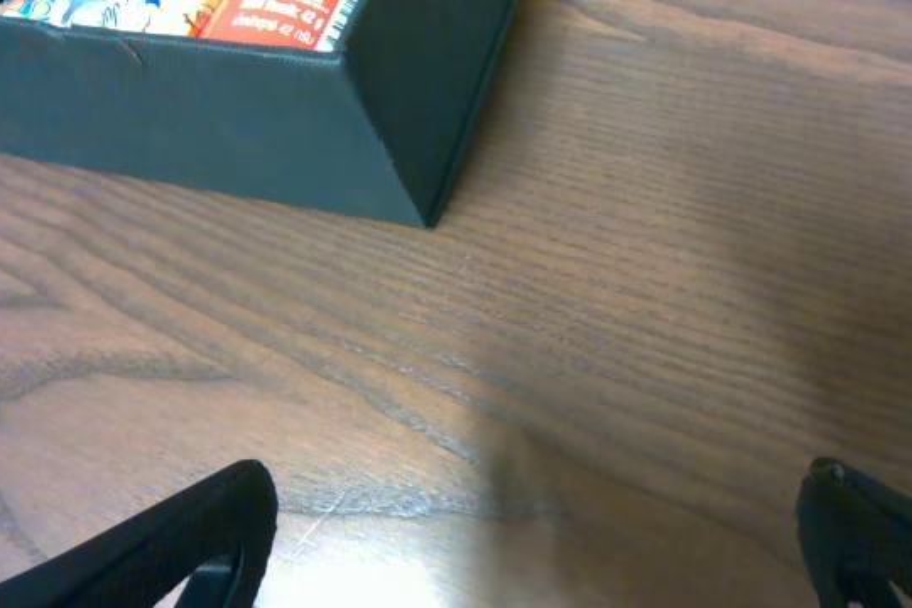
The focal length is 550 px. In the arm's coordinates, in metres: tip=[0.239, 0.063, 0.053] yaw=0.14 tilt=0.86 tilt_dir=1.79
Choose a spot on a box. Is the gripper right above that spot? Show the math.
Box: at (314, 129)
Going straight down, the gripper lands at: (552, 522)
Offset right in the picture ~ -0.062 m
Offset up in the picture ~ 0.102 m
Picture right, in the arm's axes = (cos(yaw), sin(yaw)) = (cos(0.14), sin(0.14)) = (0.990, 0.140)
Picture up, in the arm's axes = (-sin(yaw), cos(yaw)) = (-0.140, 0.990)
Move = offset right * picture right + offset up * picture up = -0.062 * (0.990, 0.140) + 0.102 * (-0.140, 0.990) = (-0.076, 0.092) m
Goal = tip + move = (0.239, 0.063) + (-0.076, 0.092) = (0.163, 0.155) m
Length of the move = sqrt((-0.076)**2 + 0.092**2) = 0.119 m
Lined up (within 0.02 m)? 0.119 >= 0.02, so no
